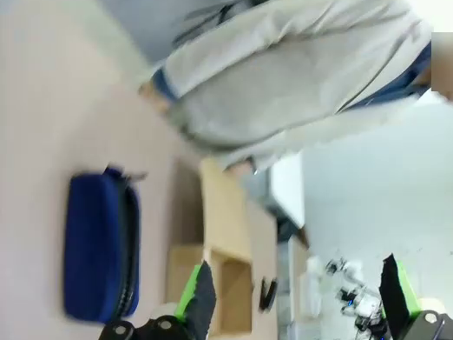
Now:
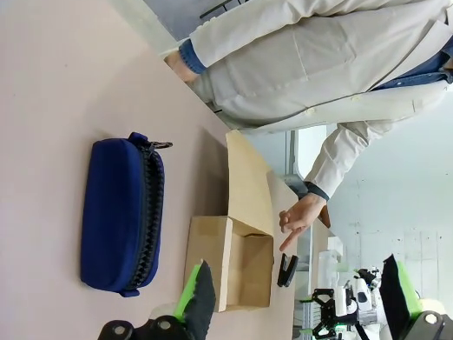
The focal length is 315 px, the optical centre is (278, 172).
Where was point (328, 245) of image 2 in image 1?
[308, 267]
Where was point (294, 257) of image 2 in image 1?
[274, 282]
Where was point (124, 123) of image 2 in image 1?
[100, 156]
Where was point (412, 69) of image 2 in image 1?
[381, 88]
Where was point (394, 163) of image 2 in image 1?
[369, 181]
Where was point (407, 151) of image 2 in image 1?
[382, 168]
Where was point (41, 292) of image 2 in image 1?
[27, 326]
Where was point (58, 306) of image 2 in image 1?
[45, 339]
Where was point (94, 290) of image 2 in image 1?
[78, 322]
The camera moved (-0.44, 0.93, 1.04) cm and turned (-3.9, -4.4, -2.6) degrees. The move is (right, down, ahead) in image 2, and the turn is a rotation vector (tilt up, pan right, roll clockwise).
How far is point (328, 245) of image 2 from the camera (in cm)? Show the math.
In image 1: (308, 267)
Lens distortion: small
With the camera's turn undone = (308, 267) rotated by (3.9, 4.4, 2.6) degrees = (328, 247)
Parallax in y = 247 - 245 = 2 px, too small to triangulate
Depth by eye ≈ 233.7 cm
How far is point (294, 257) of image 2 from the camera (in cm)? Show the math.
In image 1: (274, 282)
Lens distortion: too large to triangulate
Depth by eye ≈ 107.6 cm
